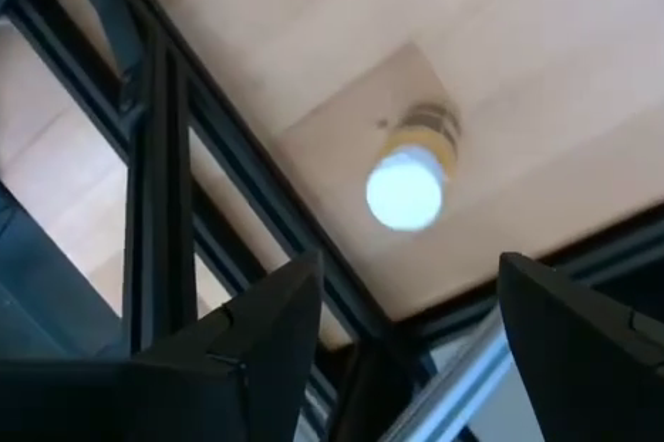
How far away is the white cap from the hand's fingertips (centimeters)? Roughly is fine. Number only.
=> 6
